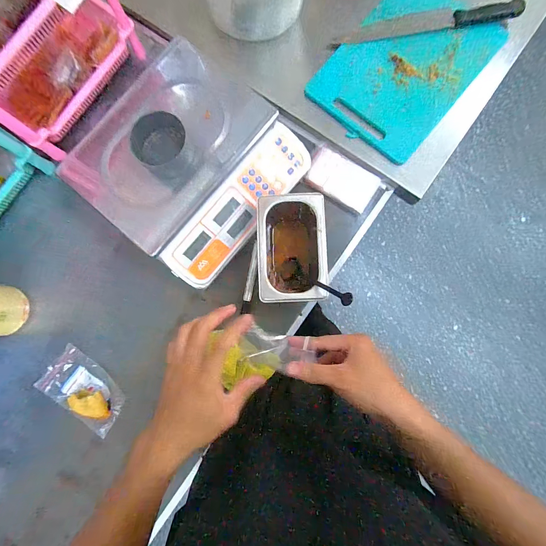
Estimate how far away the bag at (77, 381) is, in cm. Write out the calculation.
Edges: (49, 364), (117, 416)
Real span ≈ 15.8 cm
Apparent span = √((117 - 49)² + (416 - 364)²) = 86 px
Focal length ≈ 300 px
Distance from the camera = focal length × real span / apparent span = 300 × 15.8 / 86 = 55.1 cm
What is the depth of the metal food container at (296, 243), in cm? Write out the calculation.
Edges: (288, 194), (293, 302)
Real span ≈ 19.1 cm
Apparent span = √((293 - 288)² + (302 - 194)²) = 108 px
Distance from the camera = focal length × real span / apparent span = 300 × 19.1 / 108 = 53.1 cm
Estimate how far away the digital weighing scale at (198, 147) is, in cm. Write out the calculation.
Edges: (252, 89), (125, 236)
Real span ≈ 34.6 cm
Apparent span = √((252 - 125)² + (236 - 89)²) = 194 px
Distance from the camera = focal length × real span / apparent span = 300 × 34.6 / 194 = 53.5 cm
